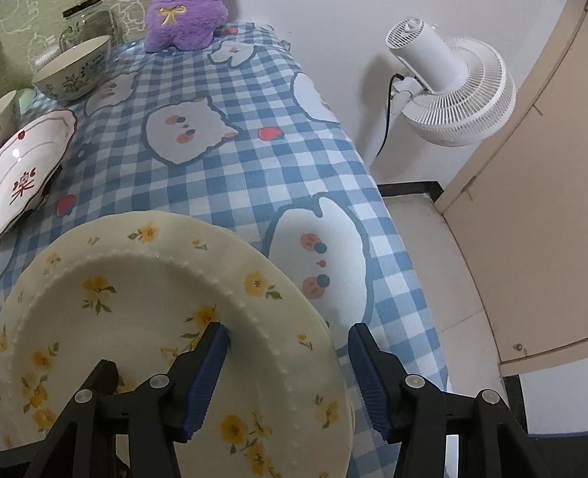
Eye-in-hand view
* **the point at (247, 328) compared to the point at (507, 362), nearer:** The point at (247, 328)
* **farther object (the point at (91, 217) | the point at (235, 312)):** The point at (91, 217)
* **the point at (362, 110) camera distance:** 70 cm
